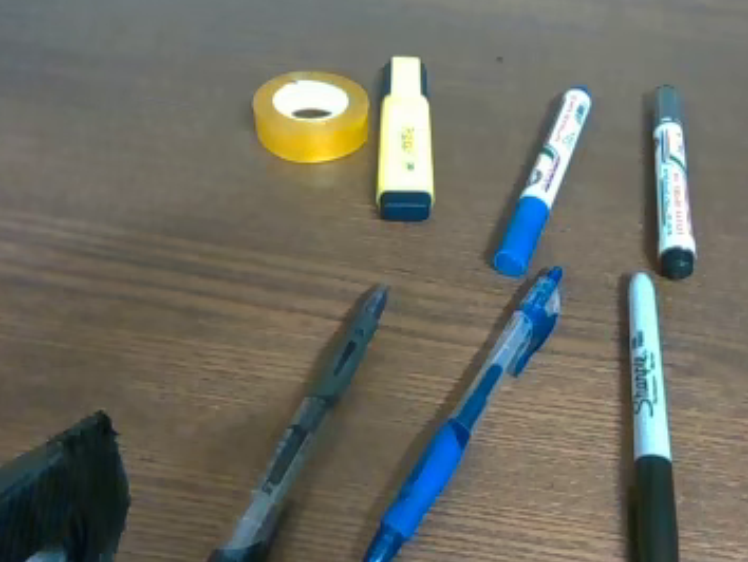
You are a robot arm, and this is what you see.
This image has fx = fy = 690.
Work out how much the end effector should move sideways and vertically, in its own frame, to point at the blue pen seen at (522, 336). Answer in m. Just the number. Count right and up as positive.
(0.022, -0.087)
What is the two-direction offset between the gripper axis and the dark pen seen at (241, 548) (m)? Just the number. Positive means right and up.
(-0.066, -0.105)
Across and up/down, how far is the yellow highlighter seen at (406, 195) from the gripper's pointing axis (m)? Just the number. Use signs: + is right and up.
(-0.027, -0.053)
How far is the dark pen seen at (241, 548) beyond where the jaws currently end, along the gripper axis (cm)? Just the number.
6.9
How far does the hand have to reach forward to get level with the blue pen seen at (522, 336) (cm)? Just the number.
15.1
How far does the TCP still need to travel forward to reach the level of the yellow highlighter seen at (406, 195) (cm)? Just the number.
21.1
